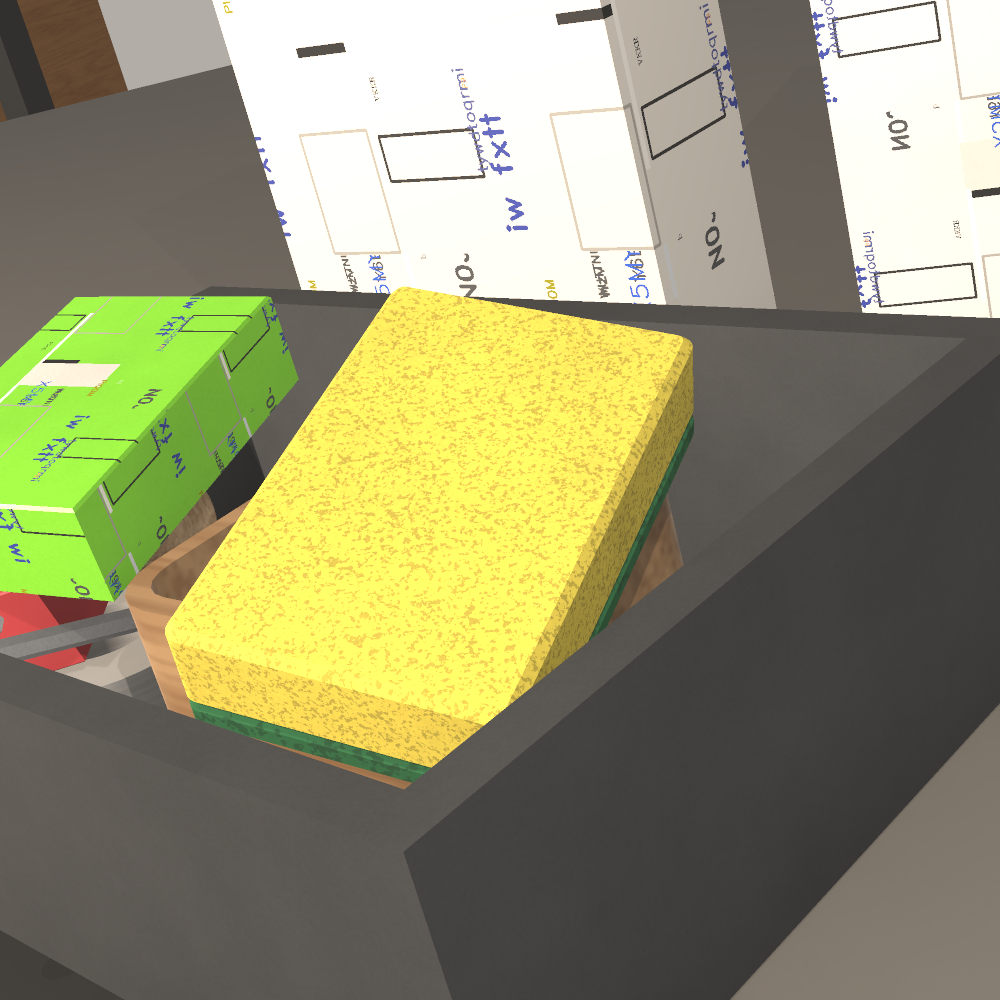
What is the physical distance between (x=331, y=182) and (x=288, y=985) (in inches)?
13.91

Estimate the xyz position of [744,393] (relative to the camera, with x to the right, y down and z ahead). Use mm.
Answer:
(60, -26, 418)

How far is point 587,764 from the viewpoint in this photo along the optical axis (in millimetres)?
273

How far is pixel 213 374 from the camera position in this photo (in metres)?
0.445

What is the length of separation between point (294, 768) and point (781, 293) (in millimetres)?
426

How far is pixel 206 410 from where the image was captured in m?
0.443

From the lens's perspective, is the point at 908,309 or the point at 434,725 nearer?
the point at 434,725

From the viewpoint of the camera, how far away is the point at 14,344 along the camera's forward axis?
880mm

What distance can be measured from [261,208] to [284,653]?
2.473 feet

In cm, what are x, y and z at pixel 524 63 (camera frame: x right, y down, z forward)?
(0.7, -13.2, 51.2)

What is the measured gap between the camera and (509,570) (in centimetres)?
32.3

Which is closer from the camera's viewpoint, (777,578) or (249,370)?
(777,578)

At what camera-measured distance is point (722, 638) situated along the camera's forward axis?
296 mm

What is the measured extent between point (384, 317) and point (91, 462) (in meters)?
0.087

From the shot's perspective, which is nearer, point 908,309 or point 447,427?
point 447,427

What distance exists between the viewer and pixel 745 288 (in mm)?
554

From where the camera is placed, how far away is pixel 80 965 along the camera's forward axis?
0.363 meters
